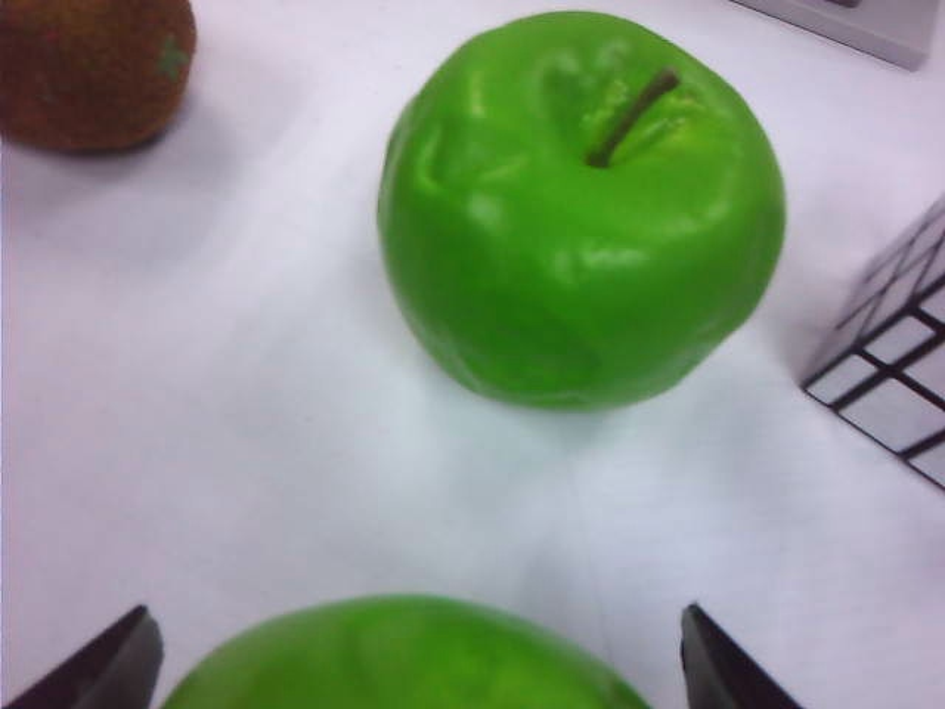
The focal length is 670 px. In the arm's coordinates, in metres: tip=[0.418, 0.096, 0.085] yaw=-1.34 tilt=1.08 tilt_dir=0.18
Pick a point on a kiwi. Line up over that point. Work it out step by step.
Kiwi: pixel (93, 70)
Where the gripper would land: (417, 653)
Error right in the image ≈ -0.082 m
Error up in the image ≈ 0.116 m
Image right, in the arm's axes = (cos(yaw), sin(yaw)) = (cos(-1.34), sin(-1.34)) = (0.229, -0.973)
Image up, in the arm's axes = (-sin(yaw), cos(yaw)) = (0.973, 0.229)
Move = error right * image right + error up * image up = -0.082 * (0.229, -0.973) + 0.116 * (0.973, 0.229) = (0.094, 0.106) m
Target = tip + move = (0.418, 0.096) + (0.094, 0.106) = (0.512, 0.202) m
Distance to move = sqrt(0.094^2 + 0.106^2) = 0.142 m
Lined up to begin with (within 0.02 m)? 0.142 >= 0.02, so no
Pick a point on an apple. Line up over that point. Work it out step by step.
Apple: pixel (582, 198)
Where the gripper would land: (417, 653)
Error right in the image ≈ 0.022 m
Error up in the image ≈ 0.060 m
Image right, in the arm's axes = (cos(yaw), sin(yaw)) = (cos(-1.34), sin(-1.34)) = (0.229, -0.973)
Image up, in the arm's axes = (-sin(yaw), cos(yaw)) = (0.973, 0.229)
Move = error right * image right + error up * image up = 0.022 * (0.229, -0.973) + 0.060 * (0.973, 0.229) = (0.063, -0.008) m
Target = tip + move = (0.418, 0.096) + (0.063, -0.008) = (0.481, 0.088) m
Distance to move = sqrt(0.063^2 + (-0.008)^2) = 0.064 m
Lined up to begin with (within 0.02 m)? 0.064 >= 0.02, so no
